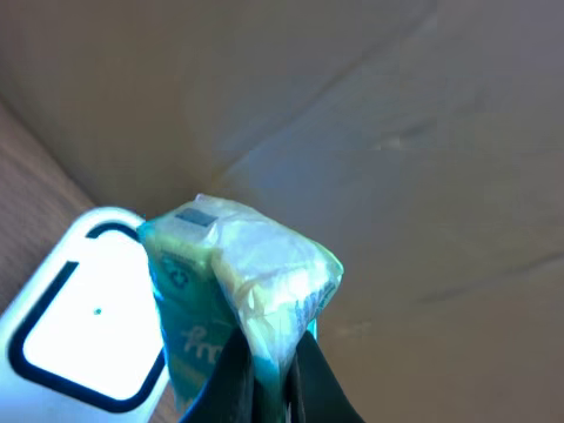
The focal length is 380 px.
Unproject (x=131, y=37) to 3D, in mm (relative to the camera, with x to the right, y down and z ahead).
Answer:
(-92, -106, 230)

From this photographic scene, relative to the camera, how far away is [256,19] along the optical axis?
19.5 cm

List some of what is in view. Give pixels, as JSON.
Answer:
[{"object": "green packet", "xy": [228, 293]}]

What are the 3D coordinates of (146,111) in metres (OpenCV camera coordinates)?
(-0.090, -0.067, 0.252)

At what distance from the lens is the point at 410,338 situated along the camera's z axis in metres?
0.26

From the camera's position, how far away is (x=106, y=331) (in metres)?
0.19

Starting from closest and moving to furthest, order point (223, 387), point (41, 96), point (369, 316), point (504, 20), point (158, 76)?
point (223, 387) → point (504, 20) → point (158, 76) → point (369, 316) → point (41, 96)

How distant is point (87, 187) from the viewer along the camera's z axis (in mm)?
301

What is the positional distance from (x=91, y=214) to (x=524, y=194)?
0.22 meters

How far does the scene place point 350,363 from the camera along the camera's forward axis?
0.948 feet

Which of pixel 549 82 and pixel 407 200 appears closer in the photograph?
pixel 549 82

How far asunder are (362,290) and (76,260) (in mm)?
169

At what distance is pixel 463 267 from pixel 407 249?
32 millimetres

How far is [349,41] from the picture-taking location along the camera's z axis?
0.18 metres

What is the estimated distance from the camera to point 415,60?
175mm

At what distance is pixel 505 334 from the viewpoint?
0.738 ft

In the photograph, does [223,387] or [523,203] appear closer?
[223,387]

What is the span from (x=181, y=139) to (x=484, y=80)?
0.583 ft
